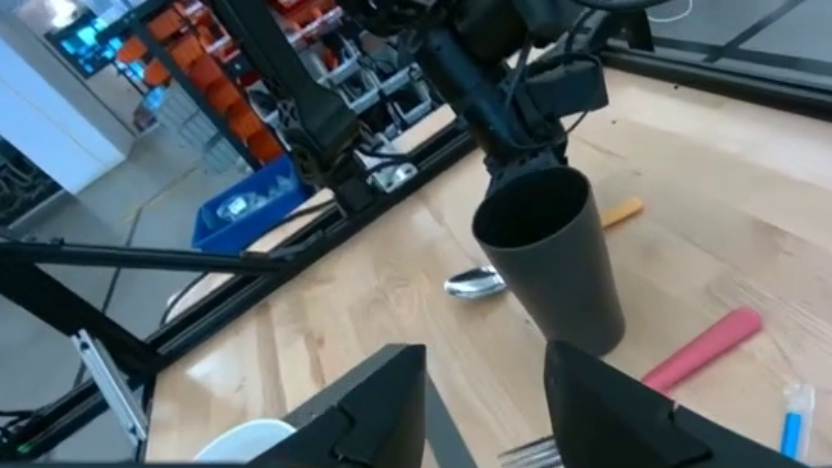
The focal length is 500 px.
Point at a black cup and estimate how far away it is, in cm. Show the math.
Location: (528, 203)
Edge pixels: (506, 281), (607, 252)
Apparent size = sqrt((607 - 506)^2 + (281 - 252)^2) = 105 px
Real size: about 6.5 cm
Distance from the camera = focal length * real size / apparent size = 500 * 6.5 / 105 = 31.0 cm
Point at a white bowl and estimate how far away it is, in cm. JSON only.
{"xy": [256, 435], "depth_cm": 37.8}
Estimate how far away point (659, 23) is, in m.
2.444
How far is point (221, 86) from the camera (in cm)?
229.0
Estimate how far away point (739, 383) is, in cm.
30.4
